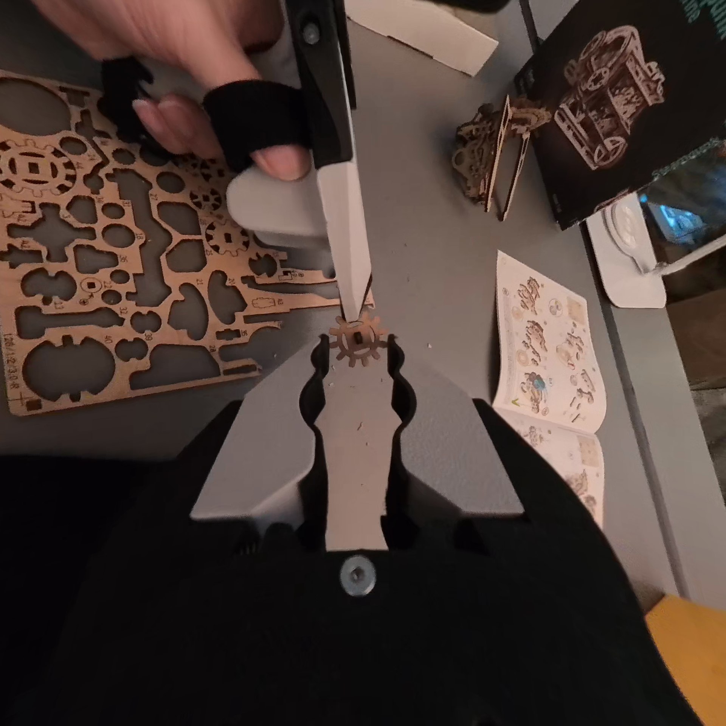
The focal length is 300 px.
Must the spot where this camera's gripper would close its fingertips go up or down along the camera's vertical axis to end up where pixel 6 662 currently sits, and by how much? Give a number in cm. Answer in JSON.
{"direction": "down", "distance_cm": 11.2}

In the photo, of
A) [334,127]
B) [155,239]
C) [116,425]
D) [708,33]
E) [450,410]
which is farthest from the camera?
[708,33]

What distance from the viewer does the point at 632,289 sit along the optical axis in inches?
15.58

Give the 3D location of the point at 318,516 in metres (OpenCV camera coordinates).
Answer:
(-0.024, 0.084, 0.166)

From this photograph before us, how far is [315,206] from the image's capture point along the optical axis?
0.428ft

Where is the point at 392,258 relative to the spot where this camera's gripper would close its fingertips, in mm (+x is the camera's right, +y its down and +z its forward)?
(24, -66, 80)

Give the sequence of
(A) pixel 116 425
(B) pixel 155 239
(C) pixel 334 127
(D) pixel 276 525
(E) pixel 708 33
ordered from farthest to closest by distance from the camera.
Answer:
(E) pixel 708 33 > (B) pixel 155 239 > (A) pixel 116 425 > (C) pixel 334 127 > (D) pixel 276 525

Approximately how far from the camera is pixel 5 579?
0.341ft

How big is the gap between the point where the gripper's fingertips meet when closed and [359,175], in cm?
15.4

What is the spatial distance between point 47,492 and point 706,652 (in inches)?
16.96

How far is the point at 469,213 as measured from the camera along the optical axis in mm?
284

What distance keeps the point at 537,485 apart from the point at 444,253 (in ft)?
0.746

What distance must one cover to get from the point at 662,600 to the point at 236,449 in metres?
0.442

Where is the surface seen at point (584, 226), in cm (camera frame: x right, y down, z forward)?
(27.5, -17.0, 37.9)

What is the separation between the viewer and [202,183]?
0.177 m

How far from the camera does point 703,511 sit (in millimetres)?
375

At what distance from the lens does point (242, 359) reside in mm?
164

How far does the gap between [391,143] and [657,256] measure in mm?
2893

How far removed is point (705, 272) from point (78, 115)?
3.437 meters

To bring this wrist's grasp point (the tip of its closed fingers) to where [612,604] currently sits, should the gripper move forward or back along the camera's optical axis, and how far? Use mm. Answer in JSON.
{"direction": "back", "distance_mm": 103}

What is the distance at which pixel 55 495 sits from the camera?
11.4cm

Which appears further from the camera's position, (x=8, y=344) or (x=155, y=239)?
(x=155, y=239)

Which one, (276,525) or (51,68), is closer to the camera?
(276,525)

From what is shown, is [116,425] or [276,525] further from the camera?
[116,425]

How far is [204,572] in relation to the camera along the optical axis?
5.1 cm

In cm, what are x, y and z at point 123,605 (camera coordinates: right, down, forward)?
(-3.9, 4.0, 5.0)

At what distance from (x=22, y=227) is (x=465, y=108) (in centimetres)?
37.2
